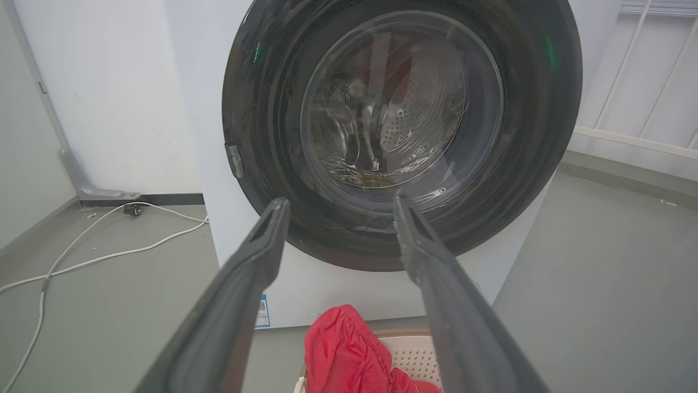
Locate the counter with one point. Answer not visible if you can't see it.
not visible
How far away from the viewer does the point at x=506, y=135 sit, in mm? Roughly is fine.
417
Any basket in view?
Yep
